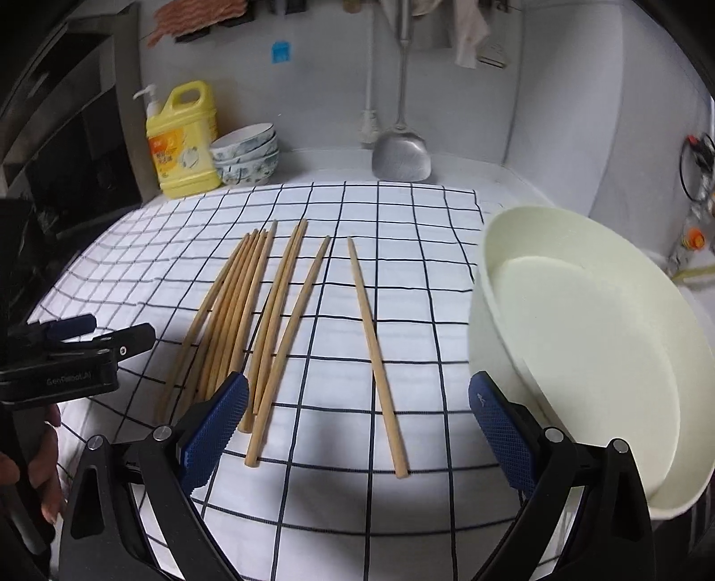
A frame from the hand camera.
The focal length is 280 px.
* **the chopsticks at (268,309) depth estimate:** 21.6 centimetres
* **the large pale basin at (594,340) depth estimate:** 17.1 centimetres
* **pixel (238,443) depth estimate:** 14.2 centimetres
